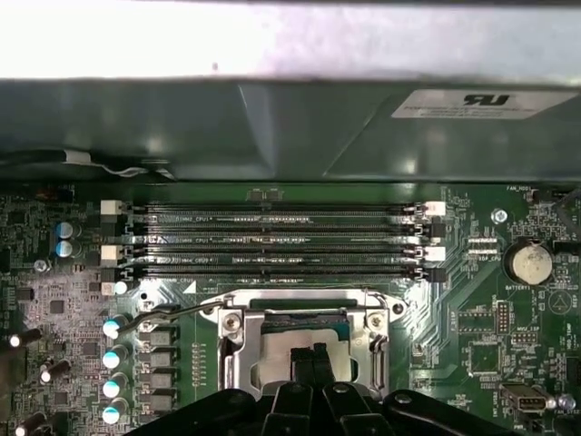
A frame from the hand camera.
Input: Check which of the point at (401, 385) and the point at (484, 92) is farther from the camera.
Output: the point at (401, 385)
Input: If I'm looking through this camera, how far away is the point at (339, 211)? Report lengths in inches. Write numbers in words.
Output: seven inches
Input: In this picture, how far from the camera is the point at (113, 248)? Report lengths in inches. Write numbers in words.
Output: six inches
